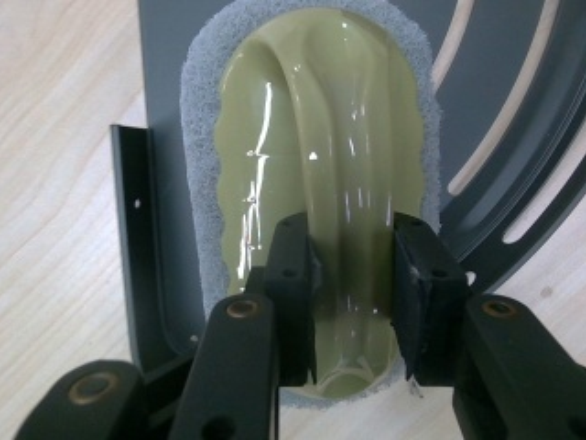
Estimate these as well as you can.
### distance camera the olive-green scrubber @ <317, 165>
It's about 9.0 cm away.

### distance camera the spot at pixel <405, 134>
It's about 10.8 cm away.

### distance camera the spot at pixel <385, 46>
It's about 9.4 cm away.

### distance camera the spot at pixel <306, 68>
It's about 8.8 cm away.

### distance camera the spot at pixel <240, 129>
It's about 10.2 cm away.

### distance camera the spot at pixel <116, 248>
It's about 20.0 cm away.

